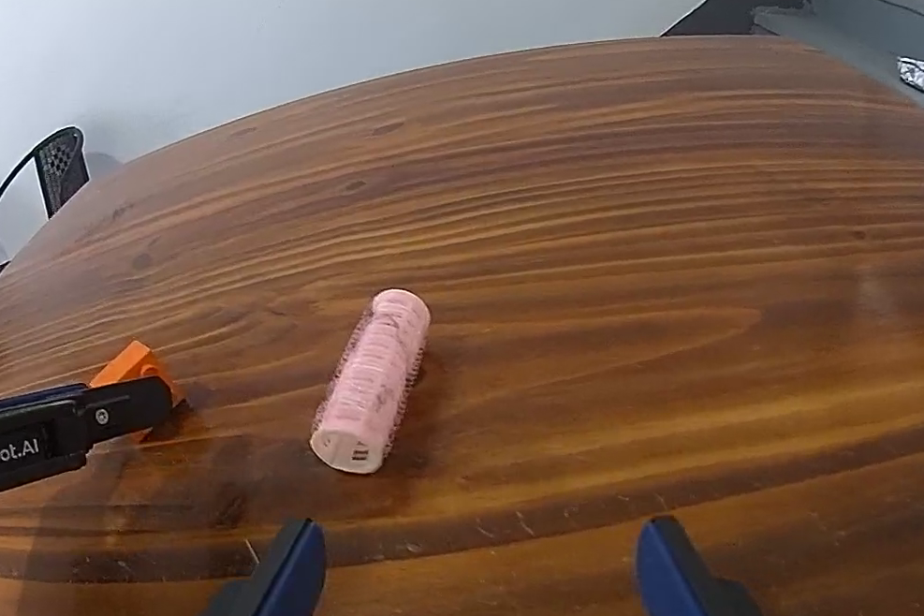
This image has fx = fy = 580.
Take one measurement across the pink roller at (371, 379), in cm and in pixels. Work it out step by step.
Physical size: about 2.6 cm
Endpoints: (337, 367), (407, 393)
Size in the image = sqrt((407 - 337)^2 + (393 - 367)^2) = 75 px
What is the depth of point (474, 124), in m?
0.417
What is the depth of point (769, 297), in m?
0.218
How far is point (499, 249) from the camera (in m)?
0.278
